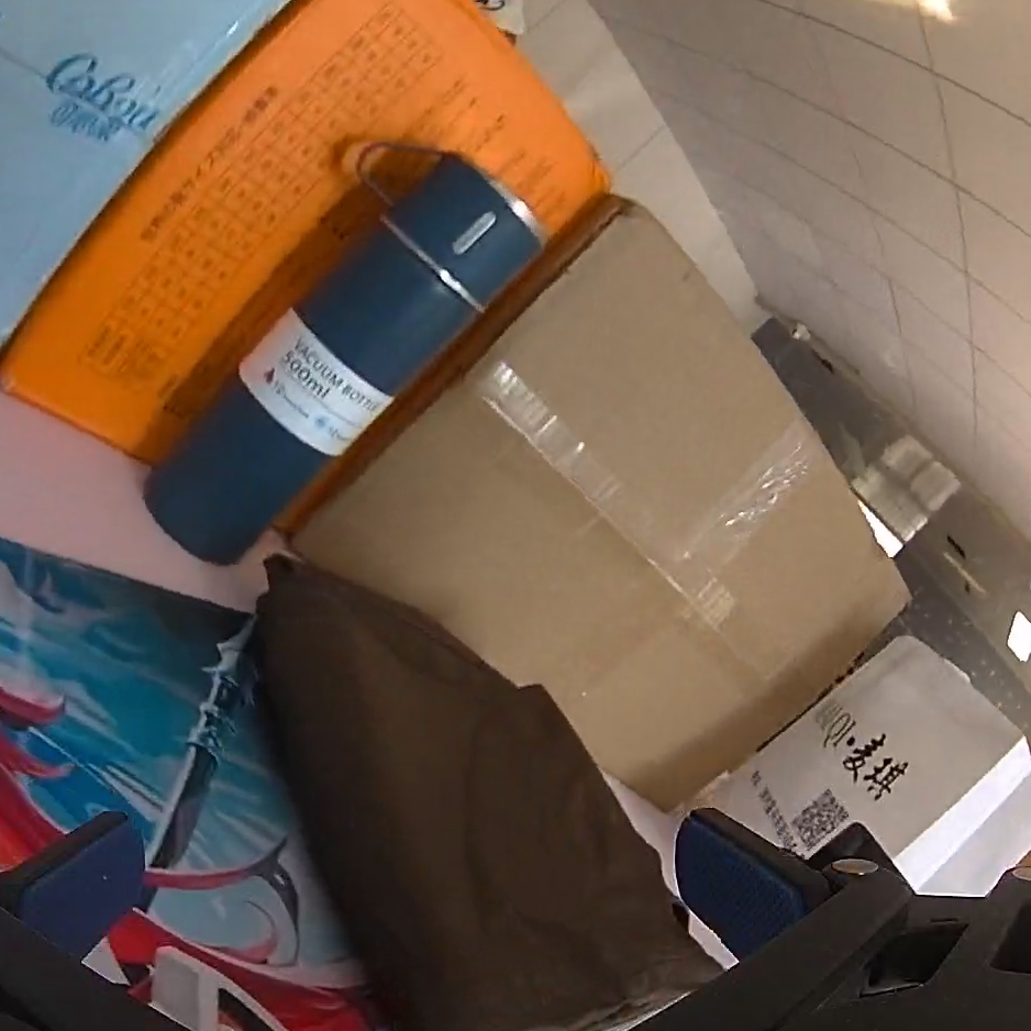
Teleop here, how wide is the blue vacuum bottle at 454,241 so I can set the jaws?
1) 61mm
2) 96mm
1) 61mm
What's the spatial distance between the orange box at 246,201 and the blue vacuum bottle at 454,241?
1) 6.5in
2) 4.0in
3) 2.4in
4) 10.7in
2) 4.0in
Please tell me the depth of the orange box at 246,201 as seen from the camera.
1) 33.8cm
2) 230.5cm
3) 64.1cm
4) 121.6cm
1) 33.8cm
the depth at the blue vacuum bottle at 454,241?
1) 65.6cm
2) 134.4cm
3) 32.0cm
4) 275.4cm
3) 32.0cm
